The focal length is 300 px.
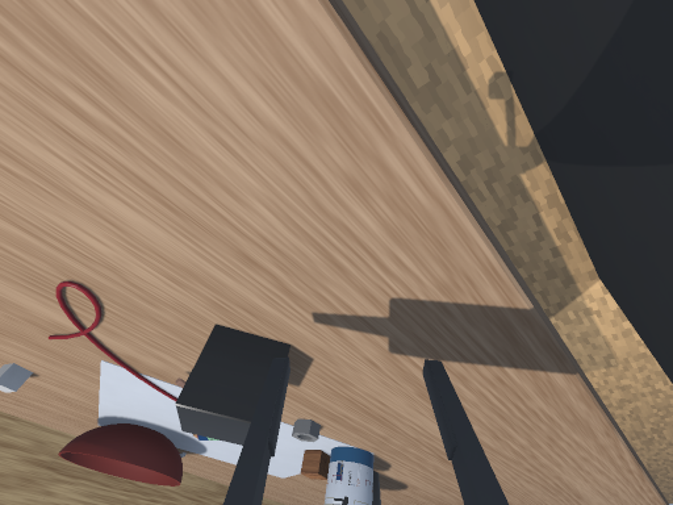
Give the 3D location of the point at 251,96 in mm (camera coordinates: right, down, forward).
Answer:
(-29, -54, 104)

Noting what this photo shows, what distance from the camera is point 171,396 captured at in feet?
1.04

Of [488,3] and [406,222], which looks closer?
[406,222]

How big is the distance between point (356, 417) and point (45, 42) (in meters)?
0.32

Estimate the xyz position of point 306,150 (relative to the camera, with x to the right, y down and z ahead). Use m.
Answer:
(-0.011, -0.039, 0.114)

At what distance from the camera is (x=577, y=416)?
230 mm

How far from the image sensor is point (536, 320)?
0.532 feet

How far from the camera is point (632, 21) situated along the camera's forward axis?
20.8cm

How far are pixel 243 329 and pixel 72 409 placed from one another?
1.316 feet

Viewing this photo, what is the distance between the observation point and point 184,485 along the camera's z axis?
0.74 m

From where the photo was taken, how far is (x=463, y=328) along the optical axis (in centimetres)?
17.5

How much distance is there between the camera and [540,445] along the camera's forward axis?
0.914 feet

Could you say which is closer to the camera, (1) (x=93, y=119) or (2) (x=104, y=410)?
(1) (x=93, y=119)

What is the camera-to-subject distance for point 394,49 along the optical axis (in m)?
0.72

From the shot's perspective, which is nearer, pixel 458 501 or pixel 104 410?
pixel 104 410

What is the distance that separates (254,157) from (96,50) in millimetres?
59

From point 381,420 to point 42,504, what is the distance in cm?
73.1

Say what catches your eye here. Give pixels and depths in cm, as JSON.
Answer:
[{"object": "cube", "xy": [12, 378], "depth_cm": 31.7}, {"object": "bowl", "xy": [130, 450], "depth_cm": 37.3}, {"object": "block", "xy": [226, 384], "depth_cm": 18.4}, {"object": "nut", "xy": [306, 429], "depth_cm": 30.8}]
